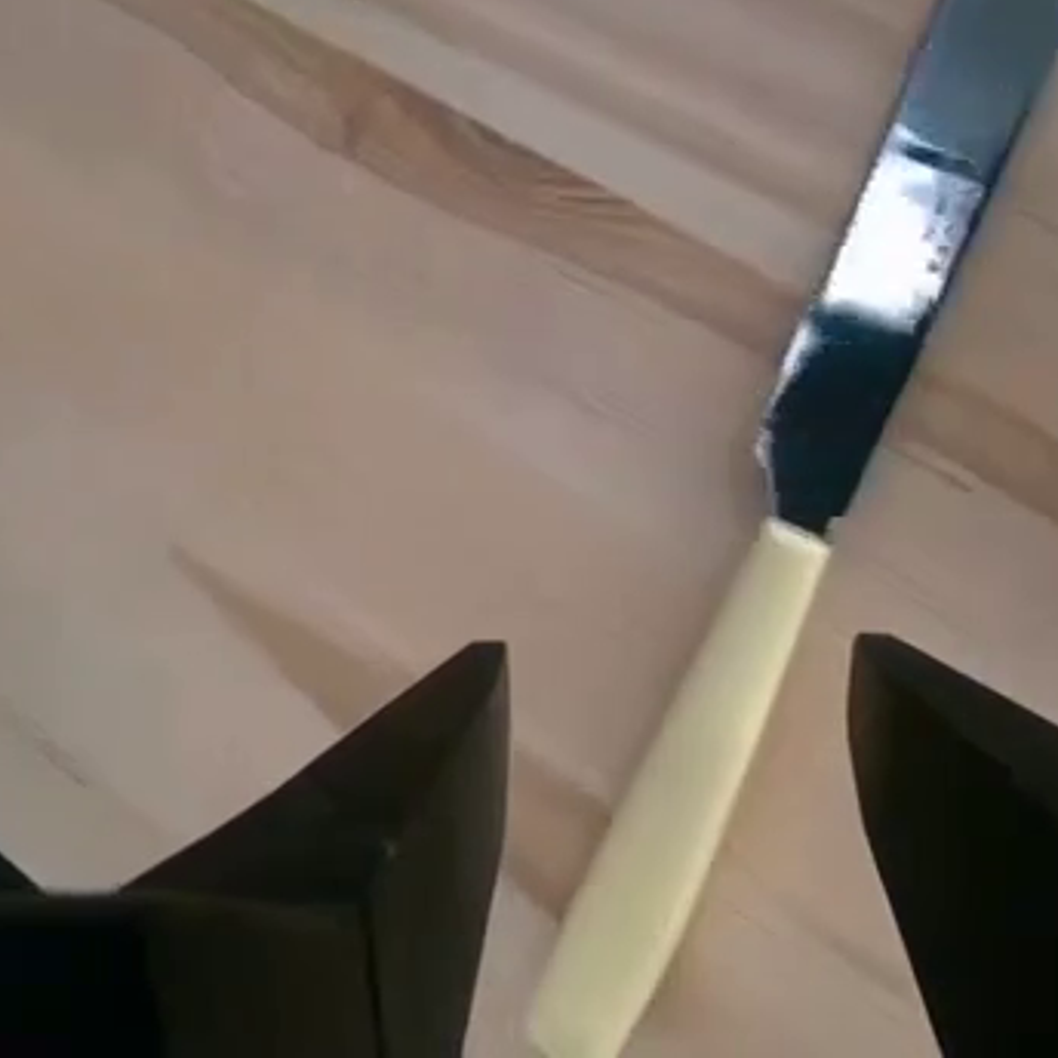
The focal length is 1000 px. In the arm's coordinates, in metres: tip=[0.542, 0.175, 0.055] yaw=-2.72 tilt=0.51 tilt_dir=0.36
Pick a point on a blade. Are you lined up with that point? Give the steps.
Blade: pixel (813, 469)
Where the gripper would land: (801, 552)
Error right in the image ≈ 0.000 m
Error up in the image ≈ 0.013 m
Image right, in the arm's axes = (cos(yaw), sin(yaw)) = (cos(-2.72), sin(-2.72)) = (-0.912, -0.409)
Image up, in the arm's axes = (-sin(yaw), cos(yaw)) = (0.409, -0.912)
Move = error right * image right + error up * image up = 0.000 * (-0.912, -0.409) + 0.013 * (0.409, -0.912) = (0.005, -0.012) m
New position = tip + move = (0.542, 0.175) + (0.005, -0.012) = (0.547, 0.163) m
Length of the move = sqrt(0.005^2 + (-0.012)^2) = 0.013 m
Lined up (within 0.02 m)? 0.013 < 0.02, so yes
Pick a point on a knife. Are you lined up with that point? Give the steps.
Knife: pixel (702, 755)
Where the gripper would land: (801, 552)
Error right in the image ≈ -0.013 m
Error up in the image ≈ -0.037 m
Image right, in the arm's axes = (cos(yaw), sin(yaw)) = (cos(-2.72), sin(-2.72)) = (-0.912, -0.409)
Image up, in the arm's axes = (-sin(yaw), cos(yaw)) = (0.409, -0.912)
Move = error right * image right + error up * image up = -0.013 * (-0.912, -0.409) + (-0.037) * (0.409, -0.912) = (-0.003, 0.039) m
New position = tip + move = (0.542, 0.175) + (-0.003, 0.039) = (0.539, 0.214) m
Length of the move = sqrt((-0.003)^2 + 0.039^2) = 0.039 m
Lined up (within 0.02 m)? 0.039 >= 0.02, so no
